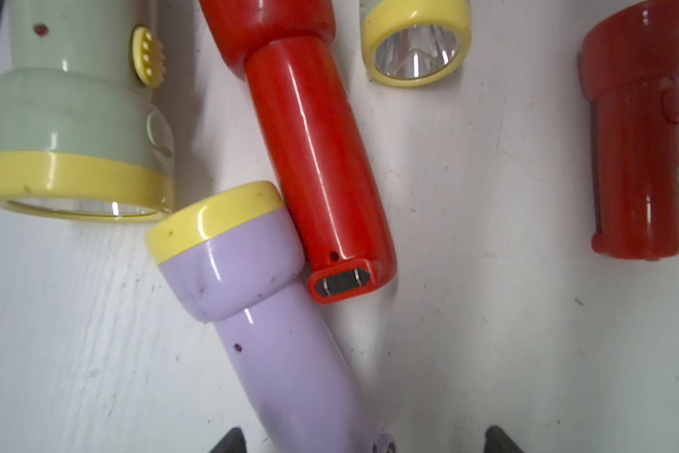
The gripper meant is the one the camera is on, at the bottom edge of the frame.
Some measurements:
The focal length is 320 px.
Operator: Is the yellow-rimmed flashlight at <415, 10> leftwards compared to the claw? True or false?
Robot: false
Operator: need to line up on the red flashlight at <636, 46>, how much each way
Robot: 13.1 cm to the right, 10.4 cm up
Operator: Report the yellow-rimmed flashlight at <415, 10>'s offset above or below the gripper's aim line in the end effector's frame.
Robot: 11.1 cm up
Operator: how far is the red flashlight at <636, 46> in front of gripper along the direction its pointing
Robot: 12.4 cm
